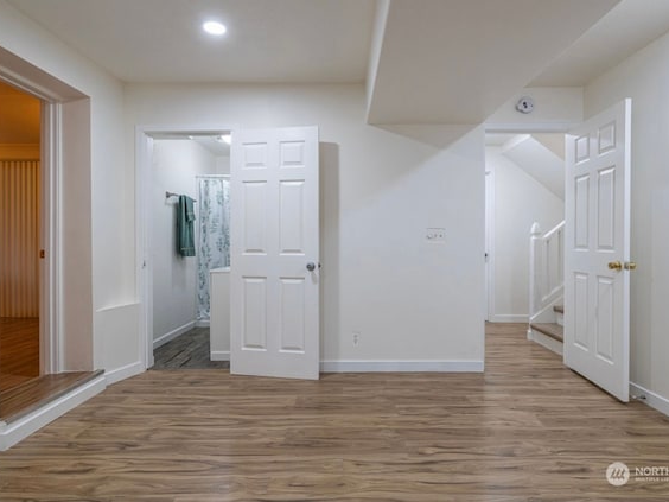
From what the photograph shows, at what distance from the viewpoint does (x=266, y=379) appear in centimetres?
324

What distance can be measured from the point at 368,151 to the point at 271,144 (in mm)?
840

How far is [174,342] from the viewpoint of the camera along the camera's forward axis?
4506 millimetres

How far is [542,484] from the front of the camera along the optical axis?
5.86ft

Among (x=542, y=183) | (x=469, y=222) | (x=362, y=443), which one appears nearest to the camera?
(x=362, y=443)

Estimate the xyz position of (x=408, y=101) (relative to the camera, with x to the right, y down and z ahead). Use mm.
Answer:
(535, -1075, 2780)

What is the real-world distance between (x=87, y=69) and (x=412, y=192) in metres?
2.72

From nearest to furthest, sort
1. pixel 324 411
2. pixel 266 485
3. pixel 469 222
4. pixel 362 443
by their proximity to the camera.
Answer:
pixel 266 485 → pixel 362 443 → pixel 324 411 → pixel 469 222

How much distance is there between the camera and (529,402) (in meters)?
2.70

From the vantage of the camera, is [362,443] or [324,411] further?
[324,411]

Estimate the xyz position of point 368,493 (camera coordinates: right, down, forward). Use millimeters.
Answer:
(153, 1090, 1744)

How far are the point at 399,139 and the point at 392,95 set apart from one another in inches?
29.0

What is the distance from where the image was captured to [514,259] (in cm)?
553

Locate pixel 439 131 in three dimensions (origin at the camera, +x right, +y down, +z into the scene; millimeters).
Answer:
(912, -1038, 3344)

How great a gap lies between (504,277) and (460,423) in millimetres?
3632

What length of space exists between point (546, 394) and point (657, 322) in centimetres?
90

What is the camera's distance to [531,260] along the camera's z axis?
4.73m

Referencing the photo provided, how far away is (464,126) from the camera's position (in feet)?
10.9

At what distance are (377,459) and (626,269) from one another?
6.79 ft

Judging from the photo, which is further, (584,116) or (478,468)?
(584,116)

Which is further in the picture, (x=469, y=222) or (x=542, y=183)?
(x=542, y=183)

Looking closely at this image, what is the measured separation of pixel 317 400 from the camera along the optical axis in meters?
2.77

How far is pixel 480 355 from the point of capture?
3371mm
